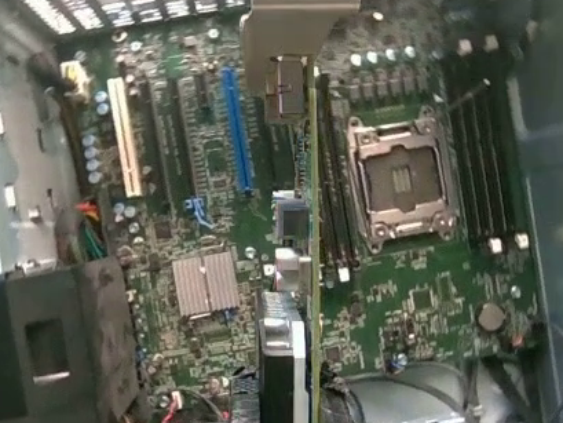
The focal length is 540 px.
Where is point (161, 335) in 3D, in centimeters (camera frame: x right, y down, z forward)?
(-9.0, 9.3, 39.9)

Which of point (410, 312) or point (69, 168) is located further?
point (410, 312)

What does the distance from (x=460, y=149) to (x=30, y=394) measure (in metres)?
0.33

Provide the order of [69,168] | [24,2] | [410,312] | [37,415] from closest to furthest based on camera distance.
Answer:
[37,415]
[24,2]
[69,168]
[410,312]

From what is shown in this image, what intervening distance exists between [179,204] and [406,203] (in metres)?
0.17

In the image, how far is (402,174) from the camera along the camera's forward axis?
1.348 ft

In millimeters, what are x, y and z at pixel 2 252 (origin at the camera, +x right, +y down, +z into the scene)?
(-136, 20, 256)

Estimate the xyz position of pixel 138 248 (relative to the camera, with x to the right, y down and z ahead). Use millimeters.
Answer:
(-106, 28, 398)

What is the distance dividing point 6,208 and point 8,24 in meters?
0.12

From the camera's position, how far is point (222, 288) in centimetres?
39.5

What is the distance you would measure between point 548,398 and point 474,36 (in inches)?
11.18

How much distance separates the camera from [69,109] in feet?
1.27

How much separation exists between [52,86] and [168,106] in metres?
0.08

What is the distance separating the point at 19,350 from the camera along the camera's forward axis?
252mm

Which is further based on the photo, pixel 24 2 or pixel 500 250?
pixel 500 250

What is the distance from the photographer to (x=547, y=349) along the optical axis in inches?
16.32

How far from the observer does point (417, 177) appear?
1.351 feet

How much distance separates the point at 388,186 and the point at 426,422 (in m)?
0.17

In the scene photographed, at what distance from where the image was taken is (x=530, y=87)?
39.5 centimetres

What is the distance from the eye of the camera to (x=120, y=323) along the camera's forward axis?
1.136 feet

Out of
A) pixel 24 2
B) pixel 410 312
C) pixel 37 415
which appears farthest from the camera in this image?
pixel 410 312

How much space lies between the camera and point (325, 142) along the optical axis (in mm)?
407

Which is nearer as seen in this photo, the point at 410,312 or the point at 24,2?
the point at 24,2
